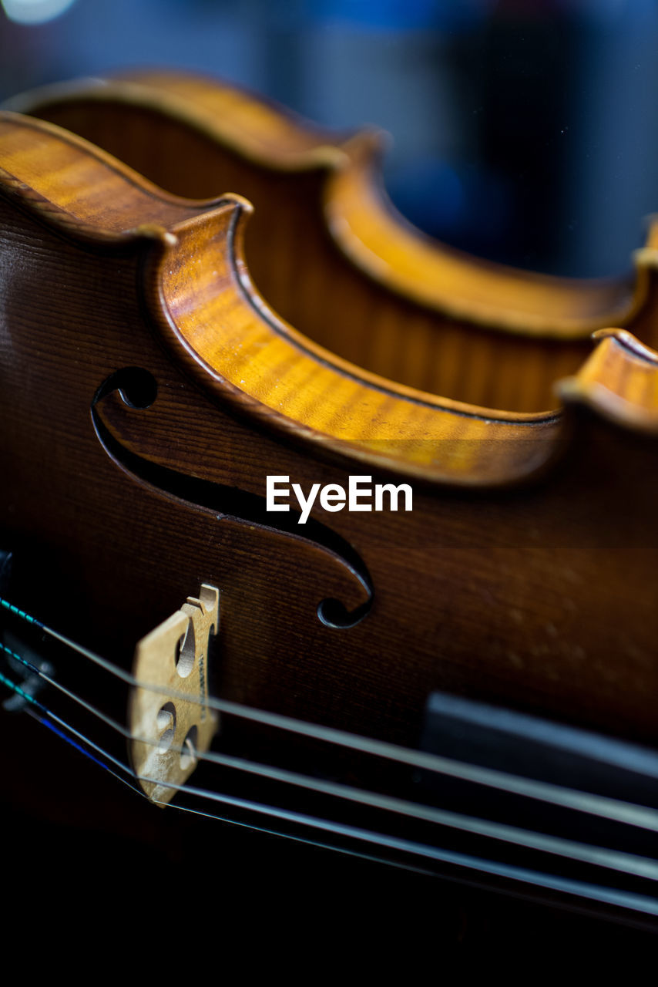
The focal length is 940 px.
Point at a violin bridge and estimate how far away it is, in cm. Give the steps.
Pixel: (168, 698)
Edge pixels: (154, 800), (203, 584)
Size in the image = sqrt((203 - 154)^2 + (800 - 584)^2) = 221 px
Actual size ≈ 3.6 cm
Distance from the camera = focal length * actual size / size in the image = 940 * 3.6 / 221 = 15.3 cm
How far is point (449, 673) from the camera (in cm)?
15.4
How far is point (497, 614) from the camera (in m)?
0.148
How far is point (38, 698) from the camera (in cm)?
18.4
